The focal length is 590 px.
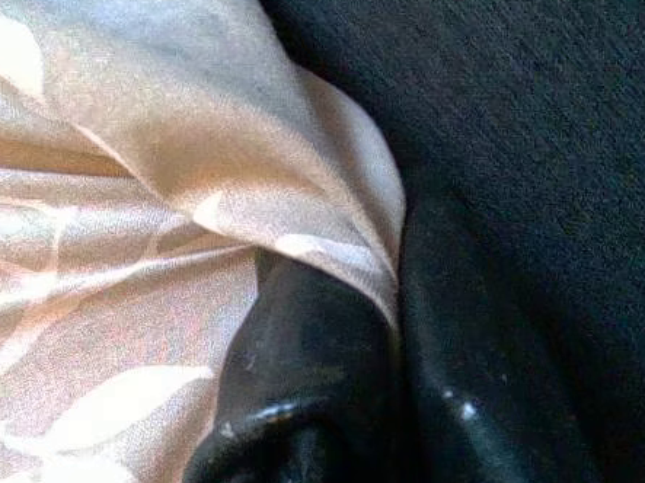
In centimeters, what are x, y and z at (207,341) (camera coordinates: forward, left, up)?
(8.9, 1.8, -1.5)

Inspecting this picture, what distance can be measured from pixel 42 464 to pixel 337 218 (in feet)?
0.198

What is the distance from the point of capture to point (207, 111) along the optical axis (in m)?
0.074

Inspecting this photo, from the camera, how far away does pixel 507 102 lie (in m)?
0.092

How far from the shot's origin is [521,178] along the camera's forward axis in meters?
0.095

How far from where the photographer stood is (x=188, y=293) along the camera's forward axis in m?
0.092

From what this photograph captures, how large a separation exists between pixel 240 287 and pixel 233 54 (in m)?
0.035

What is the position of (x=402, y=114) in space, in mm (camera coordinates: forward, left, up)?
(99, -14, 22)

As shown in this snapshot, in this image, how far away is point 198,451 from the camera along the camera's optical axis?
63 mm

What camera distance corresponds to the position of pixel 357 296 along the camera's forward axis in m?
0.063

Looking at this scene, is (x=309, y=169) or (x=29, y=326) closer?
(x=309, y=169)

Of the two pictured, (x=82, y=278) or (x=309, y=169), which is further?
(x=82, y=278)

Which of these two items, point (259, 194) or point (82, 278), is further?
point (82, 278)

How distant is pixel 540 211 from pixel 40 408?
8.6 cm

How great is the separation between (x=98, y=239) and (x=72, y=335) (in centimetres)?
1.6

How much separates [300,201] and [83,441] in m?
0.052

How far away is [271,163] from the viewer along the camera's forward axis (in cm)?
7.3

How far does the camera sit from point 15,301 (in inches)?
3.75

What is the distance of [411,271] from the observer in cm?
6.6

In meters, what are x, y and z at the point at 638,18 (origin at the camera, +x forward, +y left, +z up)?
(0.080, -0.044, 0.031)
